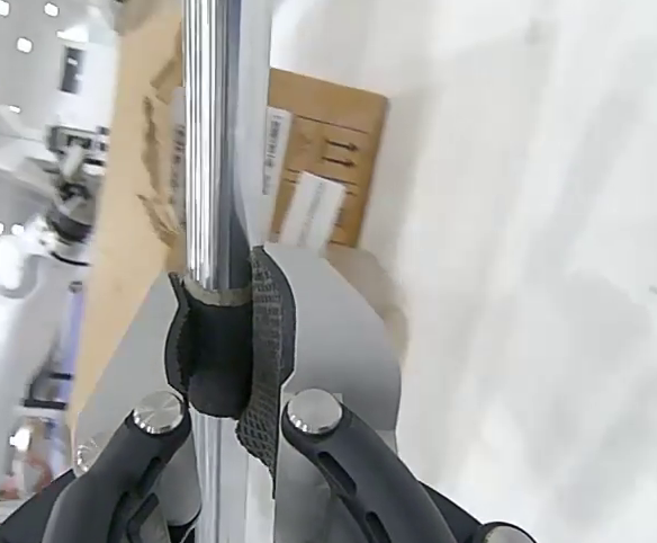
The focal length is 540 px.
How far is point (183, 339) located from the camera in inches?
4.40

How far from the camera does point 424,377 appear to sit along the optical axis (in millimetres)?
254

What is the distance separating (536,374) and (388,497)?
12.7cm

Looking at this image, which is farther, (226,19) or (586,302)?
(586,302)

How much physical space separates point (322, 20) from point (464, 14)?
0.288 metres

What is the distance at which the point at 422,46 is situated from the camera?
301mm

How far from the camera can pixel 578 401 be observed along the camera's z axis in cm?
16.6

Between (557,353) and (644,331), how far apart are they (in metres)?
0.033

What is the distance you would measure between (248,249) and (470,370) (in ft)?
0.441

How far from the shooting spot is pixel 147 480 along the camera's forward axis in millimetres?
78

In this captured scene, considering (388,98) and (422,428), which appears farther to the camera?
(388,98)

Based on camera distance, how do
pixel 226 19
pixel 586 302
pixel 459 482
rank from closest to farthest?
pixel 226 19, pixel 586 302, pixel 459 482

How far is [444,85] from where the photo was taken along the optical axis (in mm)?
271

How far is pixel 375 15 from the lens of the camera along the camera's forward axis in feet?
1.251

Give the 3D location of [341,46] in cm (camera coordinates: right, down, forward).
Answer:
(0.6, -18.6, 44.9)

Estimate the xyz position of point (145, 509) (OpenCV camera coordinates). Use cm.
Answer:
(-2.8, 3.5, 7.8)

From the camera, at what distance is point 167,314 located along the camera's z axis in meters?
0.111

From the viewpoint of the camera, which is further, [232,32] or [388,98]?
[388,98]

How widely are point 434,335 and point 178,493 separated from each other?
0.178m

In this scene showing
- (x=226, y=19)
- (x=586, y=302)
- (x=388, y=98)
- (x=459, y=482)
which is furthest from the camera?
(x=388, y=98)

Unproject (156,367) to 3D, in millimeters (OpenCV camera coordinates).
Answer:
(-32, 18, 97)

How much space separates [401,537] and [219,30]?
0.279ft

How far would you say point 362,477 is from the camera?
3.00 inches
